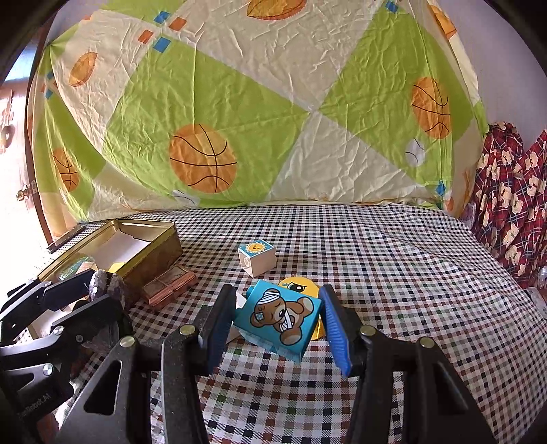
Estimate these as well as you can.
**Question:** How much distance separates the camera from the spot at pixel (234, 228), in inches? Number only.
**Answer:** 15.5

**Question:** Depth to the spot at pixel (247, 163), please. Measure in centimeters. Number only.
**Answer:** 41.5

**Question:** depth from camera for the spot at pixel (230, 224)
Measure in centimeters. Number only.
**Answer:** 41.1

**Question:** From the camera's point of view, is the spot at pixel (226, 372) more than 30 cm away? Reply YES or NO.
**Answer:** NO

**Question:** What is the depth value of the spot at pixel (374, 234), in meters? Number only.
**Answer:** 0.338

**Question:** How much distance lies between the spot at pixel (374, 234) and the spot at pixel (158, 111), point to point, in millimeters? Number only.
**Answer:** 510

